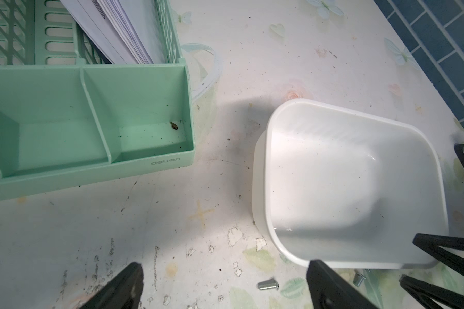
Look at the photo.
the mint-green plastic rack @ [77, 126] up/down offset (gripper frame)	39 millimeters up
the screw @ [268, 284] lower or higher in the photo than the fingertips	lower
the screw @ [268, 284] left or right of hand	right
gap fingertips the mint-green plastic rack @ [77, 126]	203 millimeters
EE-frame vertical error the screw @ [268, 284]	128 millimeters down
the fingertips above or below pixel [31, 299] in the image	above
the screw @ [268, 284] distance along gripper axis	63 millimeters
